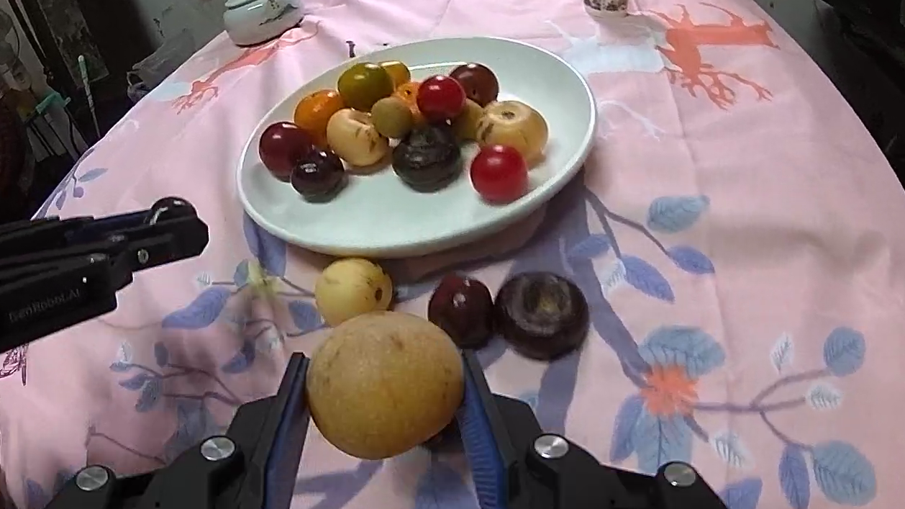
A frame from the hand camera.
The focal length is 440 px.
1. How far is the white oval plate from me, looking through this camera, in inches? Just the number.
10.9
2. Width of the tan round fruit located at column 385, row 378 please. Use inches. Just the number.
1.6
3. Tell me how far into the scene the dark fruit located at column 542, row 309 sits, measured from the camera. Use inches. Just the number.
7.4
